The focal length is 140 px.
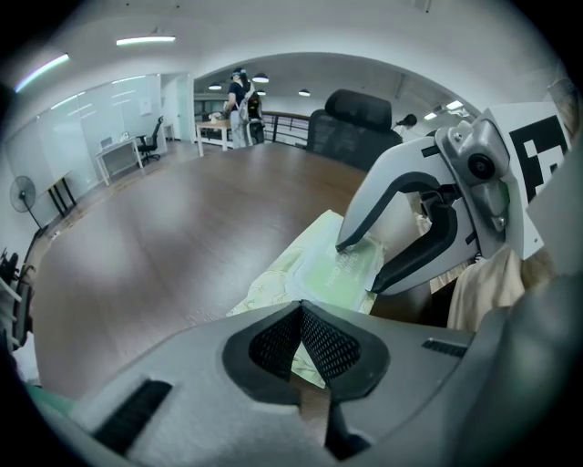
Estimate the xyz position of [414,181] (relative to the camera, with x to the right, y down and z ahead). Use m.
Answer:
(0.089, -0.039, 0.081)

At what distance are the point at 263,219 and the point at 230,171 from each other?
0.838ft

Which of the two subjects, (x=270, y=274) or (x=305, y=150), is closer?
(x=270, y=274)

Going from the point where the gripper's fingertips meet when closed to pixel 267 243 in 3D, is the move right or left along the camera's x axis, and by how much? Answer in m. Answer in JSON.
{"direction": "left", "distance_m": 0.053}

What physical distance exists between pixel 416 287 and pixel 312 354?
23.2cm

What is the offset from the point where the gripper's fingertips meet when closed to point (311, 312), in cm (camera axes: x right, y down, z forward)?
(0.3, 0.1, -2.2)

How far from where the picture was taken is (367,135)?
58.5cm

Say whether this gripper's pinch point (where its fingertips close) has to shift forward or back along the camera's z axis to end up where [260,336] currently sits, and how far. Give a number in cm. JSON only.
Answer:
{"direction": "back", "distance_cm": 5.2}

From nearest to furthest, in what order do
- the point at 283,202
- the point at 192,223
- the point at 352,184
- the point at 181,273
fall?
1. the point at 181,273
2. the point at 192,223
3. the point at 283,202
4. the point at 352,184

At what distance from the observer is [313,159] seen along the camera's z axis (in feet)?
2.03

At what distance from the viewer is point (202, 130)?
3314 mm

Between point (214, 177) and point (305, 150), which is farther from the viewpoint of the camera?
point (305, 150)

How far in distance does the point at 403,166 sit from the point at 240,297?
0.661ft

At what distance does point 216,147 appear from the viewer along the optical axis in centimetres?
308.1

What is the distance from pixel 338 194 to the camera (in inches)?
14.96

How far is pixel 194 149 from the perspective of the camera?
2.89 m

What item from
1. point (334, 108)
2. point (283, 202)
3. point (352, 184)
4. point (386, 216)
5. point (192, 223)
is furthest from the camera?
point (334, 108)

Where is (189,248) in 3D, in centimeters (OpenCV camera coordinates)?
(-16.0, 2.2, 17.7)

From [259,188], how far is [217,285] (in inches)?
9.92

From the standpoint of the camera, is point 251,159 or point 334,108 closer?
point 251,159

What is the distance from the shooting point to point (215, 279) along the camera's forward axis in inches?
6.12

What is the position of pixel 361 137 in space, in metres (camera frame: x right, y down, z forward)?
(0.344, -0.512, 0.604)

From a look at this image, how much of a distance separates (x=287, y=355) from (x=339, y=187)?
1.444 feet

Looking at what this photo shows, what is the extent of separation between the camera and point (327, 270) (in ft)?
0.40

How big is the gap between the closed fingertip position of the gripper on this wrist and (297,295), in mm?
9

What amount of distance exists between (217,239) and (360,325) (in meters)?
0.21

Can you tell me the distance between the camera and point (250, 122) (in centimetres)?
172.9
